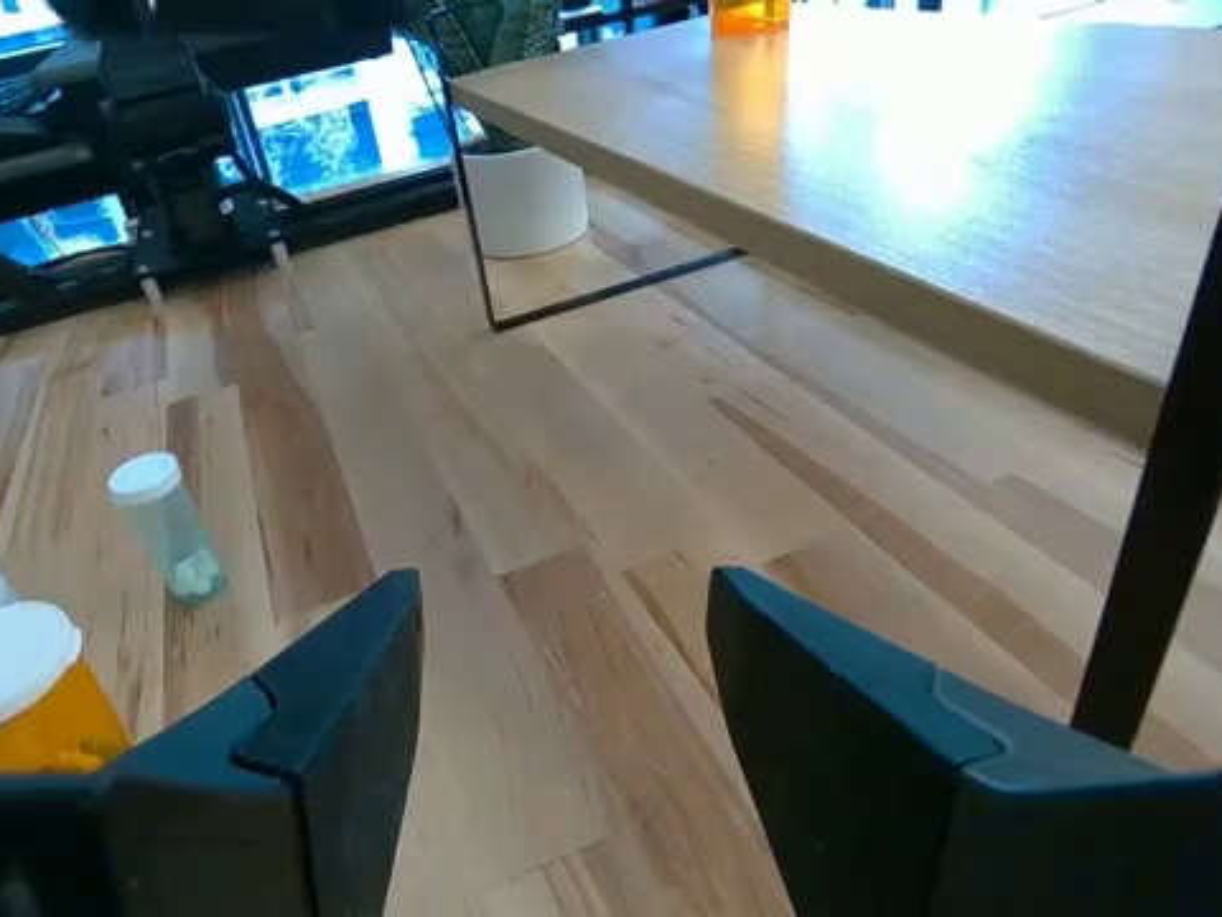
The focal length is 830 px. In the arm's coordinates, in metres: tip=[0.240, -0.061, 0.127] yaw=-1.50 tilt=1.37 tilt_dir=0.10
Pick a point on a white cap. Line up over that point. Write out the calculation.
White cap: pixel (1, 661)
Spot straight below the gripper: below the picture
Error right in the picture: about -0.168 m
Error up in the picture: about 0.088 m
Picture right, in the arm's axes = (cos(yaw), sin(yaw)) = (cos(-1.50), sin(-1.50)) = (0.071, -0.997)
Picture up, in the arm's axes = (-sin(yaw), cos(yaw)) = (0.997, 0.071)
Move = error right * picture right + error up * picture up = -0.168 * (0.071, -0.997) + 0.088 * (0.997, 0.071) = (0.076, 0.174) m
Goal = tip + move = (0.240, -0.061) + (0.076, 0.174) = (0.316, 0.113) m
Length of the move = sqrt(0.076^2 + 0.174^2) = 0.190 m
Lined up before the move (within 0.02 m)? 0.190 >= 0.02, so no
